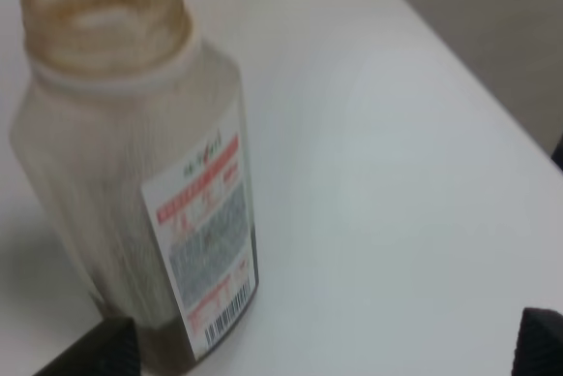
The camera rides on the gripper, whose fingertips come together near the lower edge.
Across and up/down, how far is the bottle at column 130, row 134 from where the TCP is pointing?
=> left by 4.4cm, then up by 3.9cm
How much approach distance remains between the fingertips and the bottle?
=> around 3.9cm
